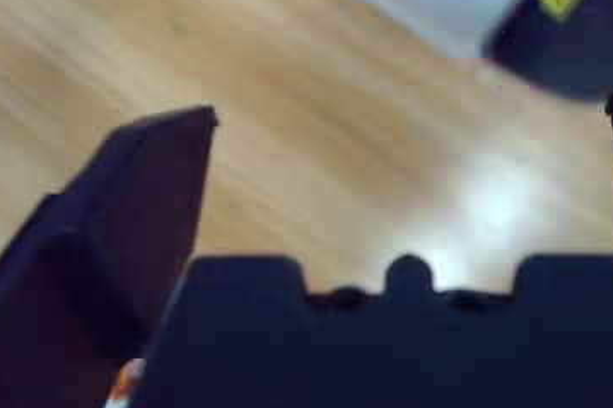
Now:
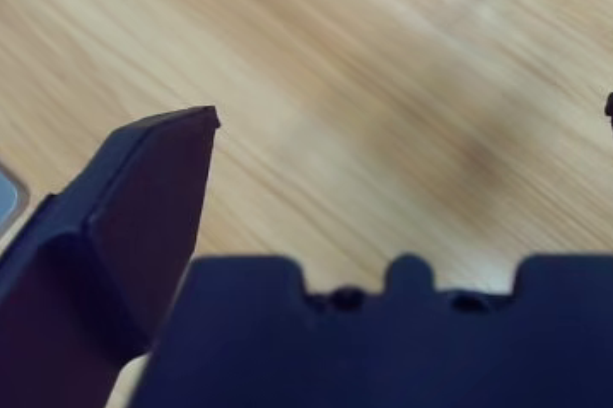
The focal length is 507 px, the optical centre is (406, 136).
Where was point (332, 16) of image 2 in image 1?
[392, 137]
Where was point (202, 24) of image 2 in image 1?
[292, 147]
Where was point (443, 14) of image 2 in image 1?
[480, 133]
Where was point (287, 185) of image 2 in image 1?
[373, 267]
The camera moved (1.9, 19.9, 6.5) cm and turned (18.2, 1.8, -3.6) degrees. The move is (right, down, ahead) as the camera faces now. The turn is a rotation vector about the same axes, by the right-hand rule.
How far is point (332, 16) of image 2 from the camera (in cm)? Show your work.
In image 1: (392, 137)
Lens distortion: small
Without the rotation = (392, 137) rotated by (-18.2, -1.8, 3.6) degrees = (369, 302)
Shift in y = 302 - 16 = 286 px
Pixels from centre = 302 - 136 = 166 px
Depth = (focal length * move down - pixels from centre * move ahead) / shift = (507 * 19.9 - 166 * 6.5) / 286 = (10089.3 - 1079) / 286 = 9010.3 / 286 = 31.5 cm
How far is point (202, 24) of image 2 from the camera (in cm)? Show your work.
In image 1: (292, 147)
Lens distortion: small
Without the rotation = (292, 147) rotated by (-18.2, -1.8, 3.6) degrees = (262, 307)
Shift in y = 307 - 24 = 283 px
Pixels from centre = 307 - 136 = 171 px
Depth = (focal length * move down - pixels from centre * move ahead) / shift = (507 * 19.9 - 171 * 6.5) / 283 = (10089.3 - 1111.5) / 283 = 8977.8 / 283 = 31.7 cm
